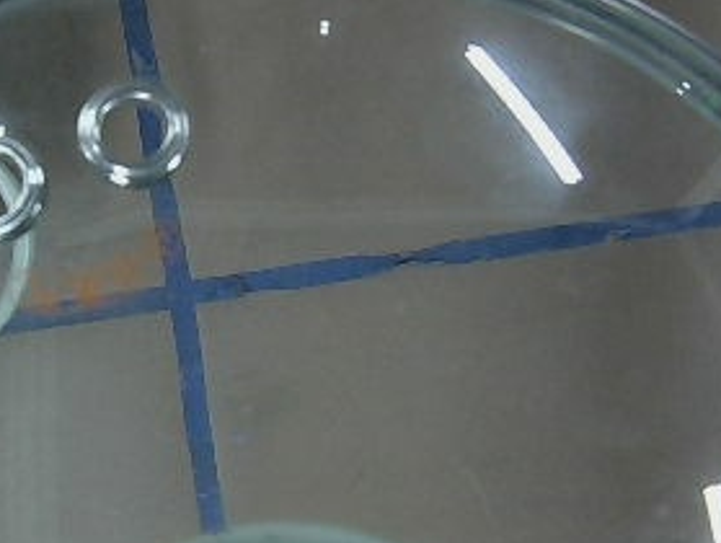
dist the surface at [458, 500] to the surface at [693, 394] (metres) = 0.106
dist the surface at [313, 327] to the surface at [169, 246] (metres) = 0.067
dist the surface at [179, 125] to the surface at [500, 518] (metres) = 0.211
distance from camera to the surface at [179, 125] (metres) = 0.458
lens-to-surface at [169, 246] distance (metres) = 0.473
